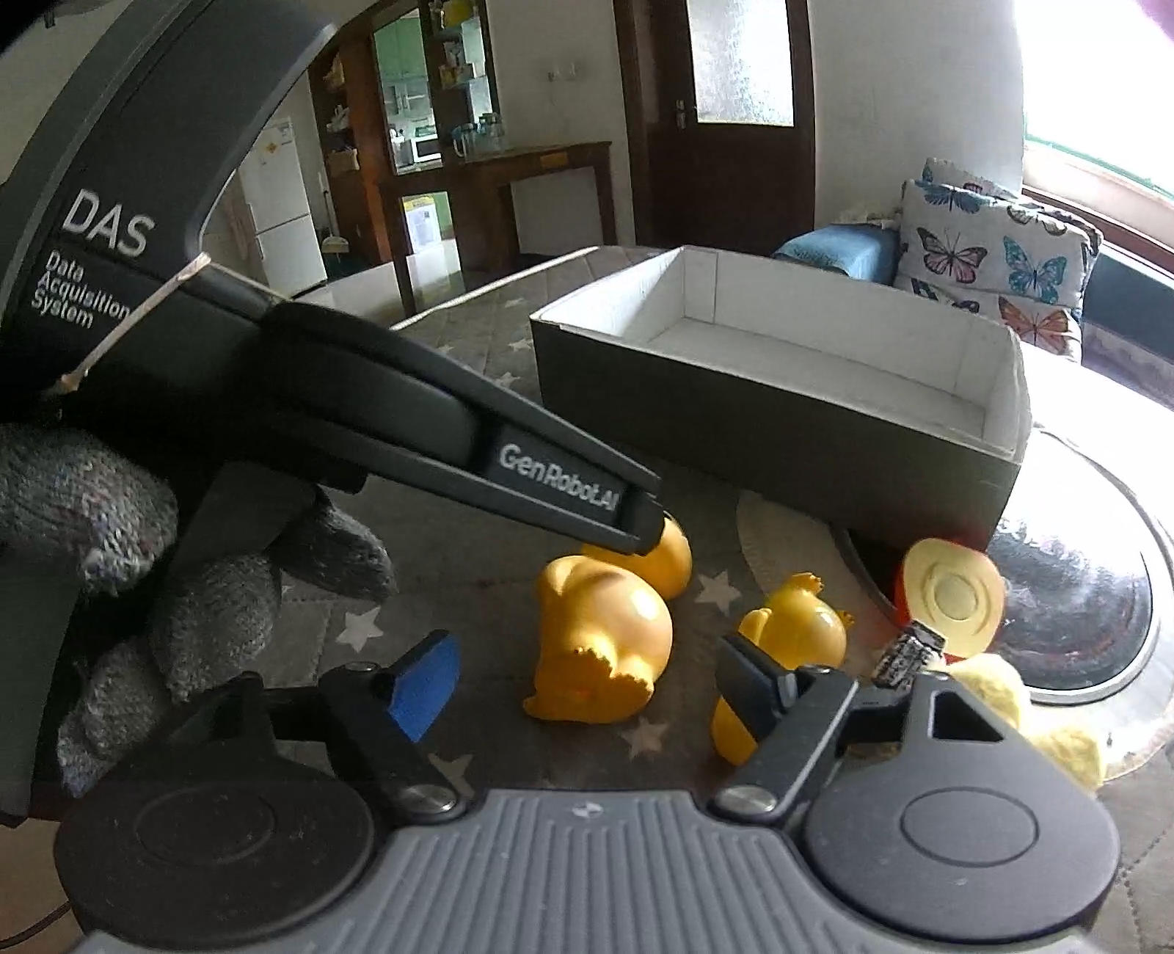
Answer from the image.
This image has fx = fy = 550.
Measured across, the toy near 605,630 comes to 4.5 centimetres.
